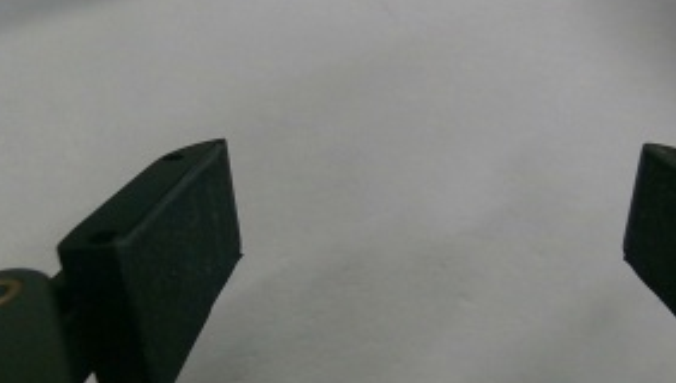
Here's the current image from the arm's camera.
What distance is the point at (10, 173) from the camera at? A rough figure will do.
Answer:
0.14 m
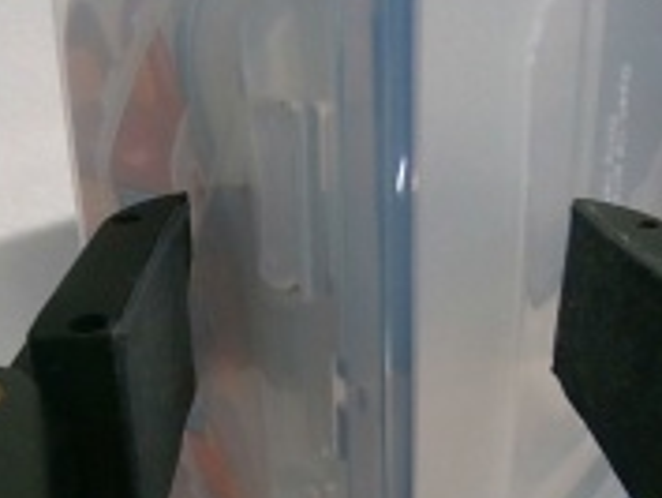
What distance is the point at (121, 260) from the camera at? A rough figure will do.
Answer:
0.09 m
